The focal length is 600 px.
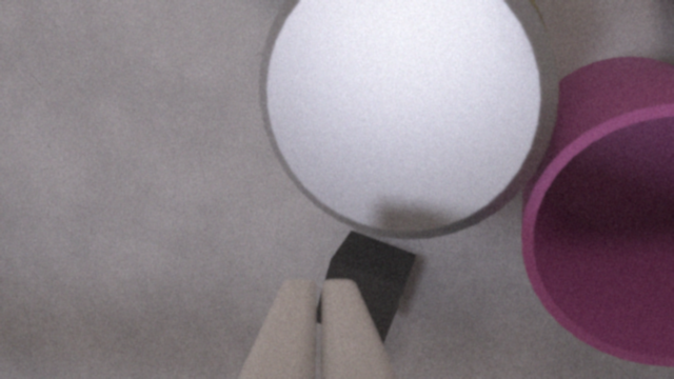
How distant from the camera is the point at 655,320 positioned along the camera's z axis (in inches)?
6.94

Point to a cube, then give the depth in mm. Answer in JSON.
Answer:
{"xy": [372, 276], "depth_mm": 248}

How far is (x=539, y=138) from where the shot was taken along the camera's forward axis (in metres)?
0.137

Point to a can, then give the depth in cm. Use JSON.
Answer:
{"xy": [409, 107], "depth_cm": 14.2}

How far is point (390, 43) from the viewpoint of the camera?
13.9 cm

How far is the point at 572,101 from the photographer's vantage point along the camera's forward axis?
0.187m

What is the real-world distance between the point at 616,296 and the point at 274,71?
0.423 ft

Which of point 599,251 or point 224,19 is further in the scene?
point 224,19

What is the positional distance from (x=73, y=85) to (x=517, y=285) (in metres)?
0.235

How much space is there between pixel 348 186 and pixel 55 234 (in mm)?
244

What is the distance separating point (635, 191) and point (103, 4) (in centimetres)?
24.7

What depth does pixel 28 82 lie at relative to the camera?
0.308 metres

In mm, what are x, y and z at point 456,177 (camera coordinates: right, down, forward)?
(29, -3, 144)

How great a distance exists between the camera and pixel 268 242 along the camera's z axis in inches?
11.67

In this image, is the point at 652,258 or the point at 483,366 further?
the point at 483,366

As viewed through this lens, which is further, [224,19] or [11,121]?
[11,121]

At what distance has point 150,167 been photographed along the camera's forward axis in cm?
30.3

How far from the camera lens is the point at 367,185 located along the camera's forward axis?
0.152 m

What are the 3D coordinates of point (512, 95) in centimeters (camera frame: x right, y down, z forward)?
(3.9, -2.1, 13.5)
